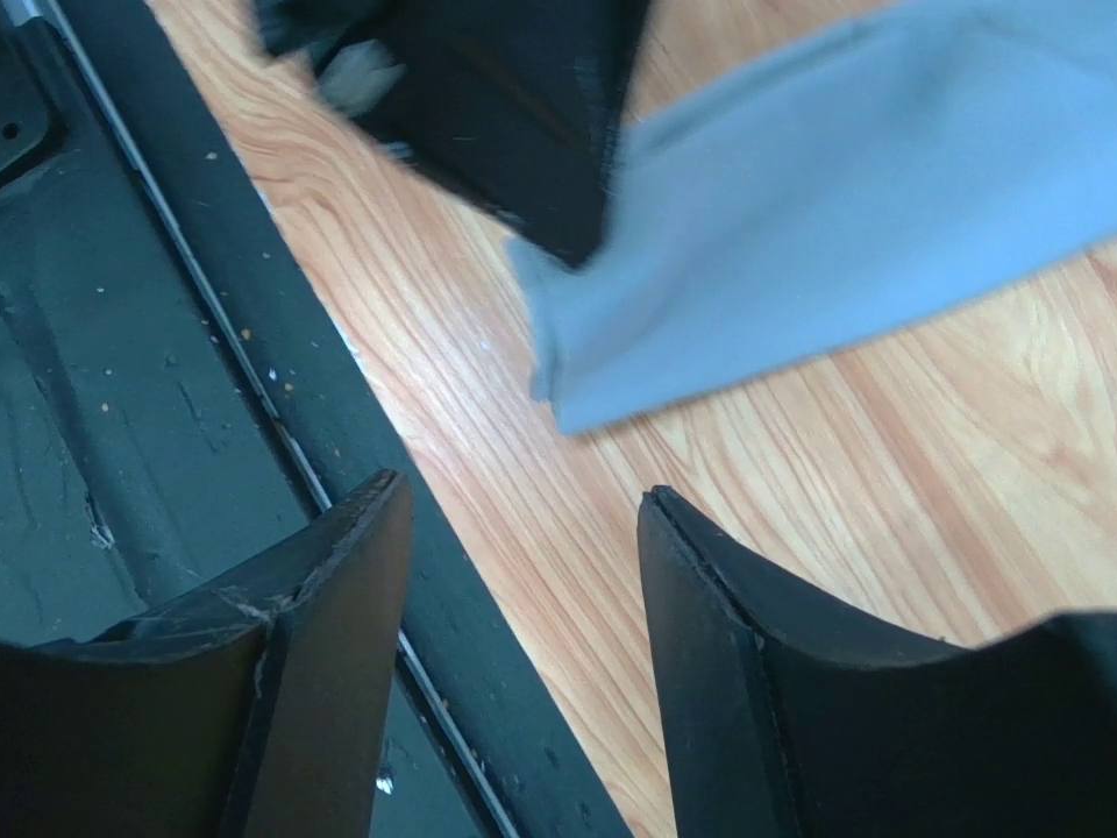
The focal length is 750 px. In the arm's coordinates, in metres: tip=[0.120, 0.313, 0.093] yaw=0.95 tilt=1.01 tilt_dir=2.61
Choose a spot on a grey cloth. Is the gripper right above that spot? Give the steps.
Grey cloth: pixel (958, 137)
Going straight down, the gripper lands at: (567, 505)
Offset right in the image ≈ 0.117 m
Offset up in the image ≈ 0.107 m
Image right, in the arm's axes = (cos(yaw), sin(yaw)) = (cos(0.95), sin(0.95)) = (0.582, 0.813)
Image up, in the arm's axes = (-sin(yaw), cos(yaw)) = (-0.813, 0.582)
Move = offset right * image right + offset up * image up = 0.117 * (0.582, 0.813) + 0.107 * (-0.813, 0.582) = (-0.019, 0.157) m
Goal = tip + move = (0.120, 0.313) + (-0.019, 0.157) = (0.101, 0.470) m
Length of the move = sqrt((-0.019)^2 + 0.157^2) = 0.158 m
Lined up (within 0.02 m)? 0.158 >= 0.02, so no
